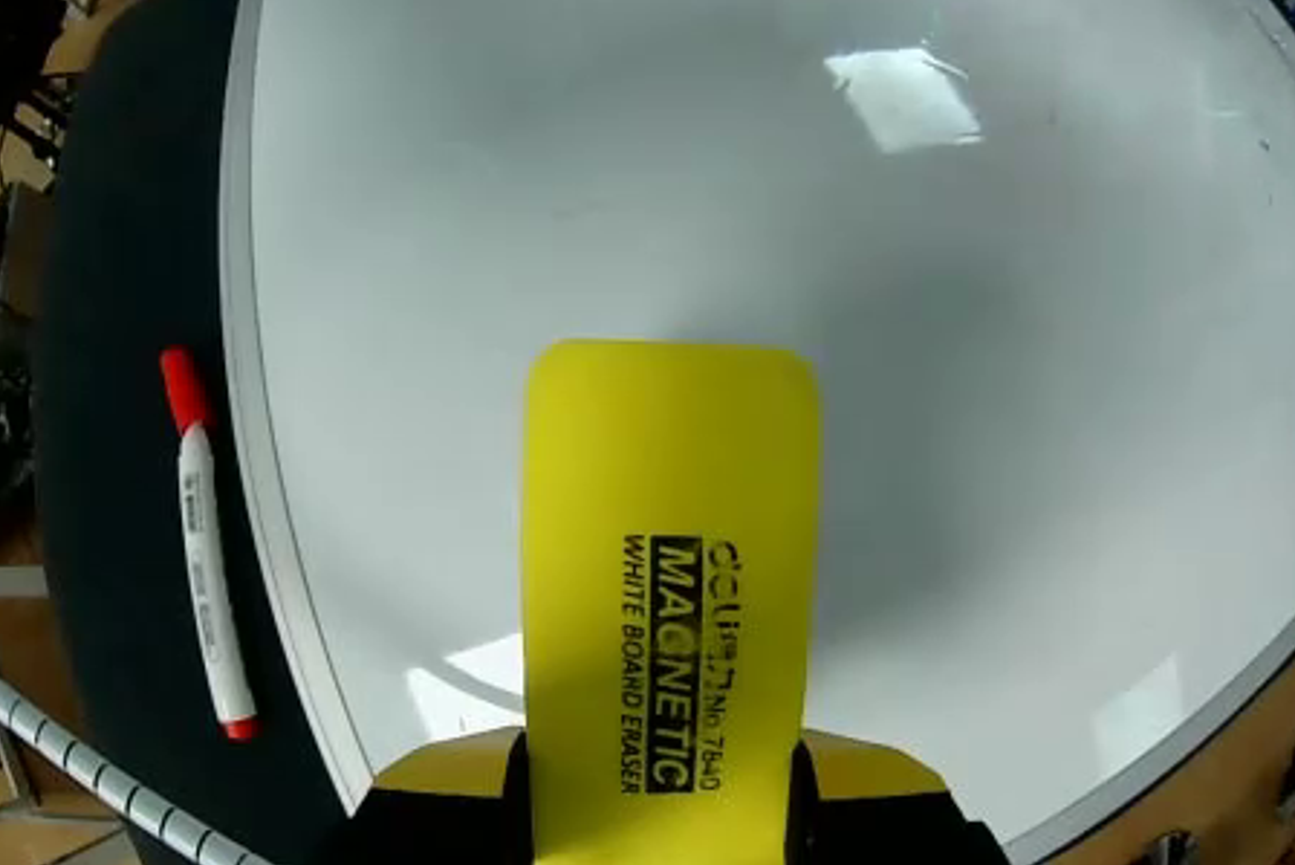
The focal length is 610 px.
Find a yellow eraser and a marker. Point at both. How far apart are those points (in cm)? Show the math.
Yellow eraser: at (666, 452), depth ~ 8.9 cm
Marker: at (186, 389), depth ~ 18.1 cm
Gap in the image plane ~ 18.5 cm
Depth gap = 18.1 - 8.9 = 9.2 cm
Straight-line distance = sqrt(gap in the image plane**2 + depth gap**2) = sqrt(18.5**2 + 9.2**2) = 20.7 cm
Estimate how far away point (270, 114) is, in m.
0.195
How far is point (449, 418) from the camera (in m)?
0.180
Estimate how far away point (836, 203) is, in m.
0.186
